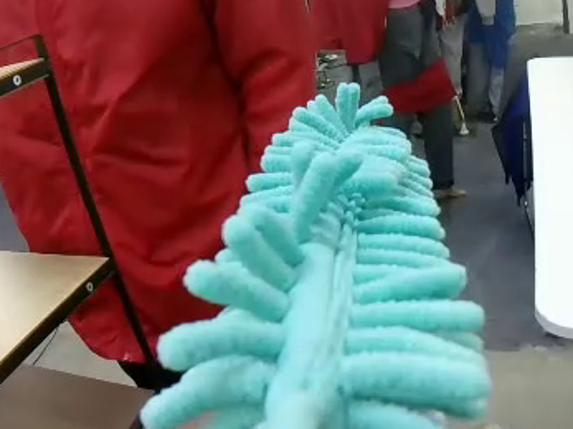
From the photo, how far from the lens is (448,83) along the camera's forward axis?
224.6 cm

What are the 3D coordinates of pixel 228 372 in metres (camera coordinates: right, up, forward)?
(-0.009, -0.025, 0.092)

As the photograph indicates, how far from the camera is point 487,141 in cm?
293.9

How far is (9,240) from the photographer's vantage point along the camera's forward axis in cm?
278.0

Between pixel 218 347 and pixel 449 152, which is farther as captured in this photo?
pixel 449 152

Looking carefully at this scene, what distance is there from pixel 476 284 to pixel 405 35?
961mm

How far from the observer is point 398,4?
6.844ft

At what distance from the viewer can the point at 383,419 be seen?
0.279 ft

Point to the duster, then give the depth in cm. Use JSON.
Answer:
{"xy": [332, 335], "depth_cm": 9.7}

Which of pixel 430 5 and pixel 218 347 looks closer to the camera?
pixel 218 347

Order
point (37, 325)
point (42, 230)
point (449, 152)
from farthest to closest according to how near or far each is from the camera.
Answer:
point (449, 152) > point (42, 230) > point (37, 325)

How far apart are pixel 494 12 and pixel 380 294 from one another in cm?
314.5

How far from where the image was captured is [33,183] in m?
0.697

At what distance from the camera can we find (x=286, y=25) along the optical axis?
0.600m

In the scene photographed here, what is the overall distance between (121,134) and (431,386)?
1.918ft

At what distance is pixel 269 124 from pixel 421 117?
1.797 m

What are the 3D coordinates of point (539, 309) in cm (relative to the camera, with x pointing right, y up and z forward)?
(25.9, -9.9, 56.8)

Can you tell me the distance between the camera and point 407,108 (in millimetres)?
2244
